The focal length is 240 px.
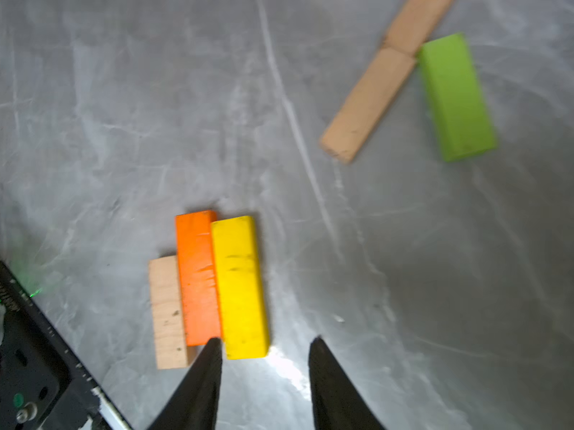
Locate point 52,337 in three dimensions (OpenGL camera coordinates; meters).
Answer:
(-0.207, -0.101, -0.193)

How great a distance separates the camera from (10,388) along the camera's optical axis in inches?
7.09

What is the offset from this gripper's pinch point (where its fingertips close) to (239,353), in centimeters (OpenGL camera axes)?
(-2.4, -3.8, -6.8)

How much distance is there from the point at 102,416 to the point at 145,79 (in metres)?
0.270

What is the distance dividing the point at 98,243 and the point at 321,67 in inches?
9.12

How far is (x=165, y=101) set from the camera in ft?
0.661

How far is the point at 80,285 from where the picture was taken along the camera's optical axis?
0.195m

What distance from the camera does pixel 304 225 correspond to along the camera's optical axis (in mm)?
181

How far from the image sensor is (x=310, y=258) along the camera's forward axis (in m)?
0.179

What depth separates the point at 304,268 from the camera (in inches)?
7.02

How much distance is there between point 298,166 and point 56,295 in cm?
23.9

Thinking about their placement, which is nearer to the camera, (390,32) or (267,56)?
(390,32)

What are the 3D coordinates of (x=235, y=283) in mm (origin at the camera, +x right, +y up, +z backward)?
(-37, -45, -167)

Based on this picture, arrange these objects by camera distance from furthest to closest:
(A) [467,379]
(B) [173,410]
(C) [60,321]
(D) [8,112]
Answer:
(D) [8,112], (C) [60,321], (A) [467,379], (B) [173,410]

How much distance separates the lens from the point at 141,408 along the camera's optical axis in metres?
0.181

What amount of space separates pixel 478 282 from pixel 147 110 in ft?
0.910

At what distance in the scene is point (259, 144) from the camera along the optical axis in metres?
0.189

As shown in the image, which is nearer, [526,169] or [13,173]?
[526,169]

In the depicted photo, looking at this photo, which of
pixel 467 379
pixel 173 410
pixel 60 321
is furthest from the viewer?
pixel 60 321

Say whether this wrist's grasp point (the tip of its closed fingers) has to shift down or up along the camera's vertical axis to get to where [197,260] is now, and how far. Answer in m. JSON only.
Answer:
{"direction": "up", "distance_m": 0.019}

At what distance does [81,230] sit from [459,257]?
29.8 cm

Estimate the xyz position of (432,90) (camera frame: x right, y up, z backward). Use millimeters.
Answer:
(95, 77, -171)

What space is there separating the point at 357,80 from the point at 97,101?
231 mm

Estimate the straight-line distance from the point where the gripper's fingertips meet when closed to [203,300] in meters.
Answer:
0.090

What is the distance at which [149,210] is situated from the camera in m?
0.194

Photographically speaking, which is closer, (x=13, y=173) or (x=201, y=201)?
(x=201, y=201)

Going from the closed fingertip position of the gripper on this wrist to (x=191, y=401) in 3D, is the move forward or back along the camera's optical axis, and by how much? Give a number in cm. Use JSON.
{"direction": "back", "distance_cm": 3.3}
